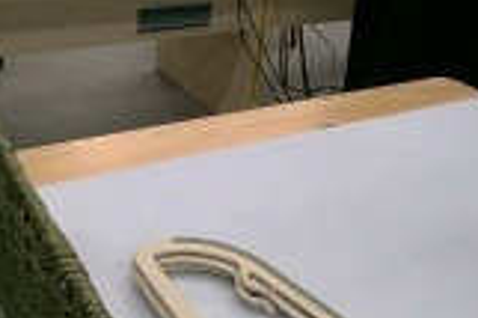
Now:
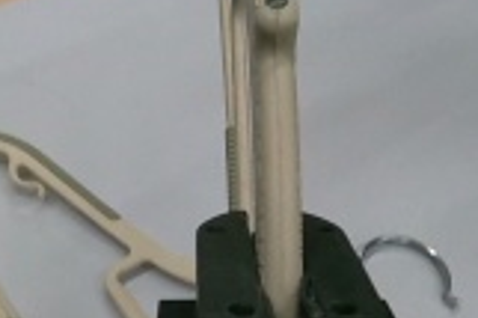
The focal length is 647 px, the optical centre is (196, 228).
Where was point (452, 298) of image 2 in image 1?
out of view
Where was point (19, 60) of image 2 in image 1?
[228, 196]
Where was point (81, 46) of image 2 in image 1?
[282, 190]
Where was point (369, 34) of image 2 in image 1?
out of view
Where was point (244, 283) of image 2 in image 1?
on the gripper
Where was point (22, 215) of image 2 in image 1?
out of view
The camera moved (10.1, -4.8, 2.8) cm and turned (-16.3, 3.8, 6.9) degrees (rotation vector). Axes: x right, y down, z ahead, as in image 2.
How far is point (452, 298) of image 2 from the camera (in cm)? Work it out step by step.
In image 1: out of view, so can't triangulate
Estimated depth ≈ 32.3 cm
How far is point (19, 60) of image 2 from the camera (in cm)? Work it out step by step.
In image 1: (228, 196)
Lens distortion: small
Without the rotation = (228, 196) rotated by (16.3, -3.8, -6.9) degrees = (170, 3)
Disparity in x = 170 − 19 = 151 px
Pixels from centre = 170 − 196 = -26 px
Depth = (focal length × move right − pixels from centre × move ahead) / disparity = (647 × 10.1 − (-26) × 2.8) / 151 = (6534.7 − (-72.8)) / 151 = 6607.5 / 151 = 43.8 cm
